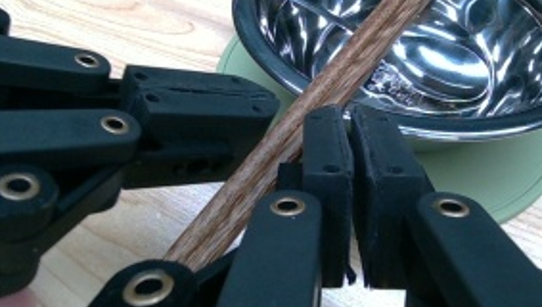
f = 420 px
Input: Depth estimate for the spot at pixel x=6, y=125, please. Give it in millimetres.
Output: approx. 72mm
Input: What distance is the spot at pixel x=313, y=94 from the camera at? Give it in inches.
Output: approx. 4.2in
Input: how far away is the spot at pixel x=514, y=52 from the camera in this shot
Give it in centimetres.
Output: approx. 16.3cm
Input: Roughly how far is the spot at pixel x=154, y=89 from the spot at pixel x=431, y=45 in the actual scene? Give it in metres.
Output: approx. 0.136m
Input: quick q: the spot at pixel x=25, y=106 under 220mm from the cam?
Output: yes
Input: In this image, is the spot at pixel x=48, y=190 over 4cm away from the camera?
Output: yes
